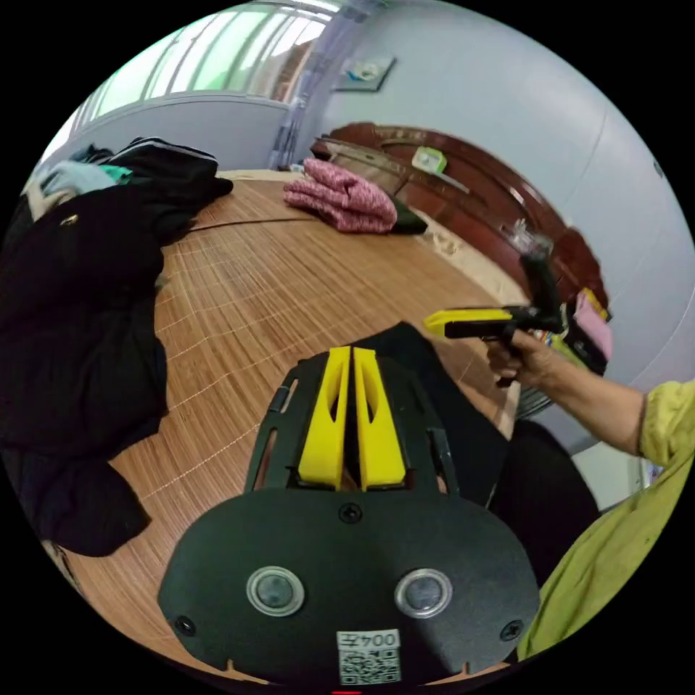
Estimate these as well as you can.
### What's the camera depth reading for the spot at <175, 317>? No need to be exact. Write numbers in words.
two hundred three millimetres

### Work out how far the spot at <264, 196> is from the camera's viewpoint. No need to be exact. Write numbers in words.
five hundred fifty-one millimetres

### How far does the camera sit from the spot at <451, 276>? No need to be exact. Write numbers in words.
six hundred eight millimetres

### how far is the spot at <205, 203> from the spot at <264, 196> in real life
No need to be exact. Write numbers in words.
two hundred five millimetres

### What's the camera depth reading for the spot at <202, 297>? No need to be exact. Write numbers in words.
two hundred thirty-five millimetres

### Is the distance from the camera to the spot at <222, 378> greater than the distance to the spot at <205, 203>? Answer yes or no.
no

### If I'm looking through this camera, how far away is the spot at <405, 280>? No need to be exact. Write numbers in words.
four hundred fifty-six millimetres

